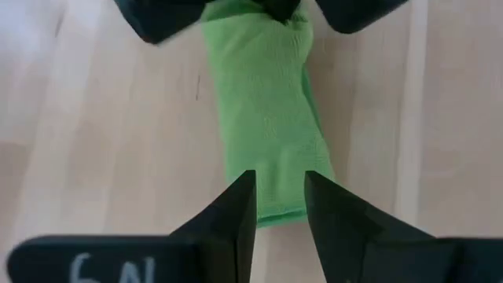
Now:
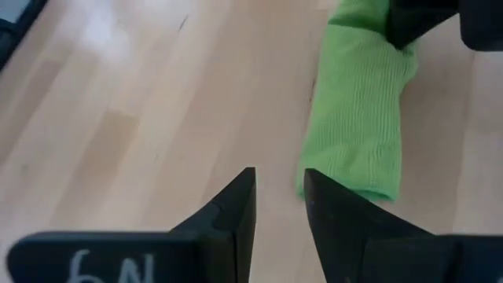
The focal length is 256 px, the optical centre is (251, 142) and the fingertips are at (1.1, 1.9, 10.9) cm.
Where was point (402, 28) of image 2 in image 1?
[277, 3]
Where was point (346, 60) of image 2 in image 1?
[233, 60]
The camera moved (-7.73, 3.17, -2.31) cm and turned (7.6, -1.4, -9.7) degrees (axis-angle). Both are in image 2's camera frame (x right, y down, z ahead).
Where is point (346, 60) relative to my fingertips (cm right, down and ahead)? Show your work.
Same point in image 1: (233, 60)
Lens distortion: small
With the camera's turn undone = (233, 60) rotated by (-7.6, 1.4, 9.7) degrees = (251, 95)
Parallax in x = 251 − 346 = -95 px
Pixels from centre = 251 − 251 = 0 px
Depth = (focal length × move right − pixels from centre × move ahead) ÷ parallax = (256 × (-7.73) − 0 × (-2.31)) ÷ (-95) = (-1978.88 − 0) ÷ (-95) = -1978.88 ÷ (-95) = 20.8 cm
Right of the camera = (x − centre x) × depth ÷ focal length = (346 − 251) × 20.8 ÷ 256 = 7.7 cm
Down from the camera = (y − centre y) × depth ÷ focal length = (60 − 142) × 20.8 ÷ 256 = -6.7 cm
From the fingertips = (right, down, depth) − fingertips = (7.7, -6.7, 20.8) − (1.1, 1.9, 10.9) = (6.6, -8.6, 9.9) cm
Between the fingers? no
